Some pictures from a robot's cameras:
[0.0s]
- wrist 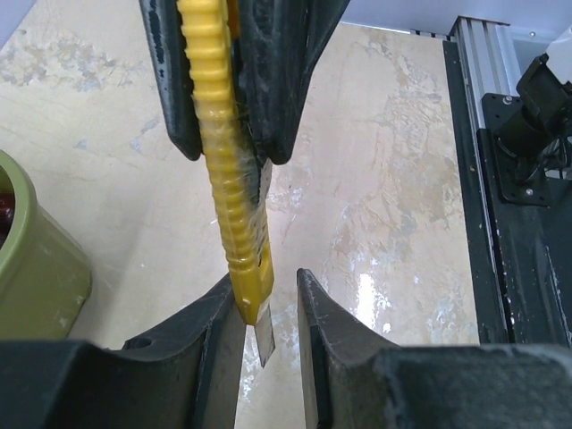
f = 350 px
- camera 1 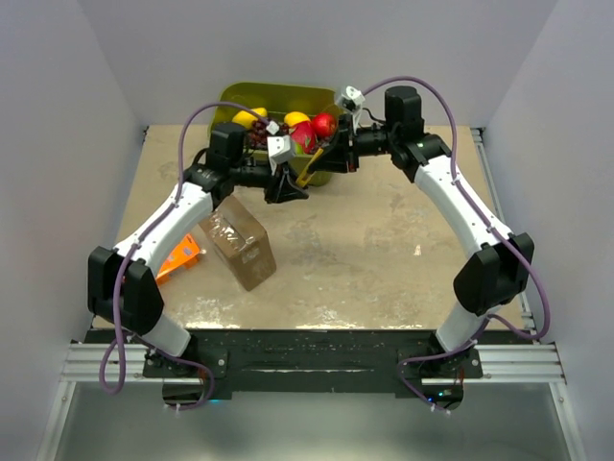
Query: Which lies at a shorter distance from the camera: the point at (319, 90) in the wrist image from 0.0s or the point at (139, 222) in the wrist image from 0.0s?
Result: The point at (139, 222) in the wrist image from 0.0s
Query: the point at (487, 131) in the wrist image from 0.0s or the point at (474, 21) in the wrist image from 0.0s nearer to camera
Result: The point at (487, 131) in the wrist image from 0.0s
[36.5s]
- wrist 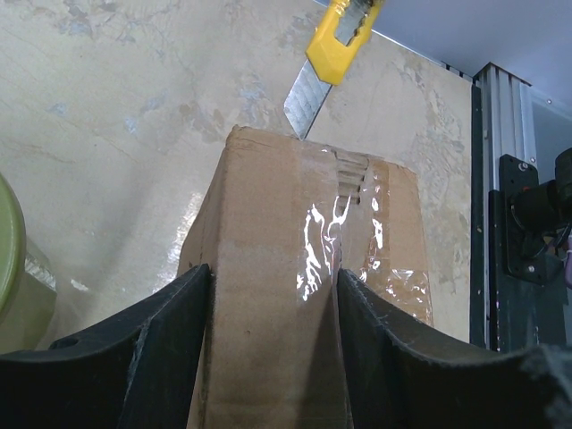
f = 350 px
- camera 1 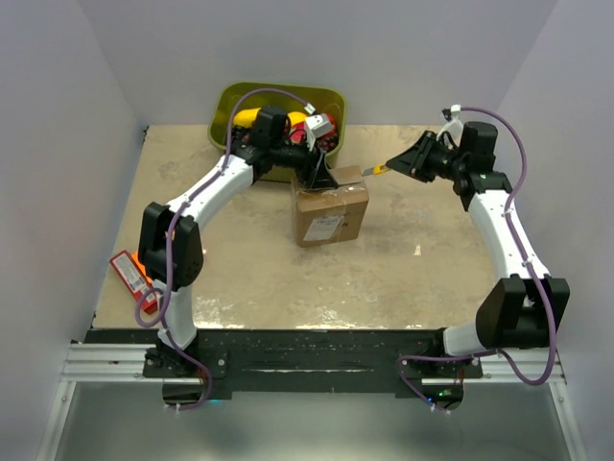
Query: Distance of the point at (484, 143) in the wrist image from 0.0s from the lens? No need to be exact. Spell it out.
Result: Five hundred sixteen millimetres
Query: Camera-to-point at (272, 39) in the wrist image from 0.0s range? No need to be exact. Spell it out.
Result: Sixty-seven millimetres
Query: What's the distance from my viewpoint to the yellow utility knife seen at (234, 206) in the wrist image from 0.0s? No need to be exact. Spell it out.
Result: Eighty-six millimetres
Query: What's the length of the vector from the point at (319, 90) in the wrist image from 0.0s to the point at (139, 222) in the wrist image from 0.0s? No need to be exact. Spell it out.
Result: Three hundred twenty-nine millimetres
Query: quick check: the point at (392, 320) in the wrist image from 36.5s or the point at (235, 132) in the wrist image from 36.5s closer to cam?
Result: The point at (392, 320) in the wrist image from 36.5s
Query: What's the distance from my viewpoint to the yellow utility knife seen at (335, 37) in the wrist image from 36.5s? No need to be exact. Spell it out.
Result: One hundred fifty-five millimetres
